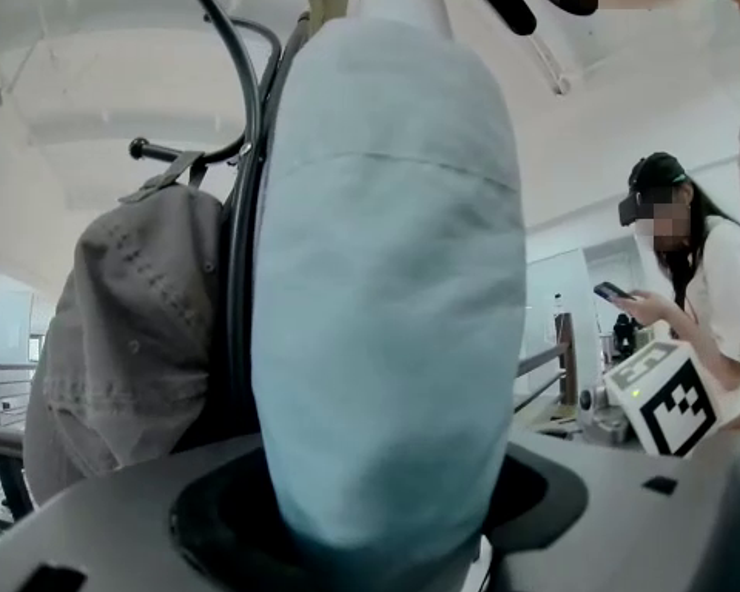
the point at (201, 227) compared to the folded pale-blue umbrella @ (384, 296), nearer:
The folded pale-blue umbrella @ (384, 296).
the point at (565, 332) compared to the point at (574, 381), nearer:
The point at (574, 381).
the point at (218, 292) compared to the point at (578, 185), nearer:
The point at (218, 292).
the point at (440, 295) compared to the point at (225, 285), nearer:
The point at (440, 295).
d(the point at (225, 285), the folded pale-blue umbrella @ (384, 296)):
12.7 centimeters.
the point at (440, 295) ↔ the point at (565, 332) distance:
257.6 centimeters.
